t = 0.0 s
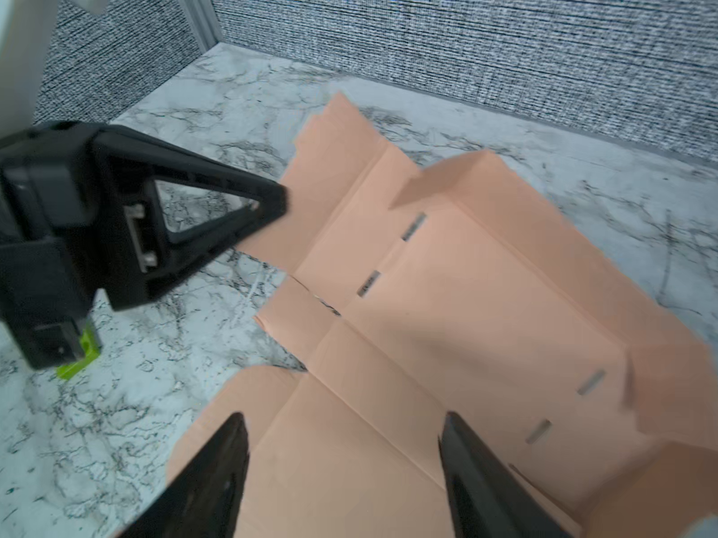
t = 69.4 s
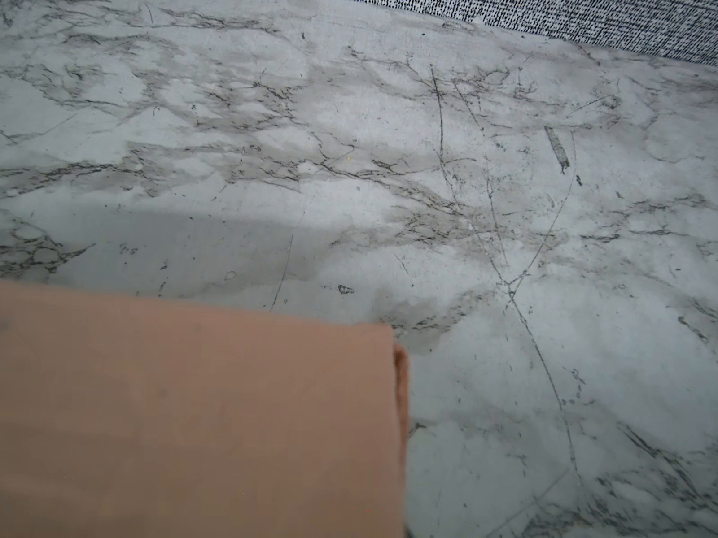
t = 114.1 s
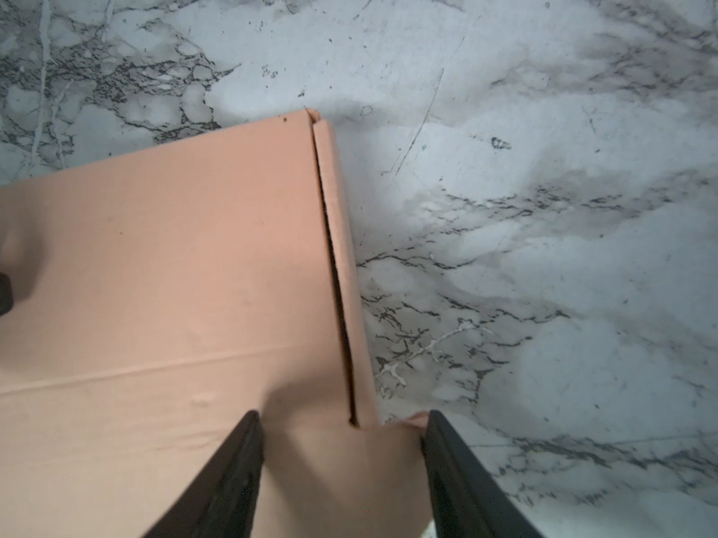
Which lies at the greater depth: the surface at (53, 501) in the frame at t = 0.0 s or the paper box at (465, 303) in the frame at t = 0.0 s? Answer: The surface at (53, 501) in the frame at t = 0.0 s
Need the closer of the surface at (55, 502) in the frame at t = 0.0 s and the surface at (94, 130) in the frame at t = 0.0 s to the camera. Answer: The surface at (94, 130) in the frame at t = 0.0 s
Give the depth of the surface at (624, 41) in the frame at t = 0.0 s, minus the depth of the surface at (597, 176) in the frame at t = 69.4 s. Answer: 85 mm
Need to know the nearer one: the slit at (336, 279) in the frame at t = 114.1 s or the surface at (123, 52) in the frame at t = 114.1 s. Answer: The slit at (336, 279) in the frame at t = 114.1 s
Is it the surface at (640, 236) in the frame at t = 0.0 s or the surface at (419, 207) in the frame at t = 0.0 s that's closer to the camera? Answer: The surface at (419, 207) in the frame at t = 0.0 s
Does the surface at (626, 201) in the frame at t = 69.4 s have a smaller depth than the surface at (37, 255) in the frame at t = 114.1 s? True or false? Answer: False
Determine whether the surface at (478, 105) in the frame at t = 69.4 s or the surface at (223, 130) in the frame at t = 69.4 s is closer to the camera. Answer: The surface at (223, 130) in the frame at t = 69.4 s
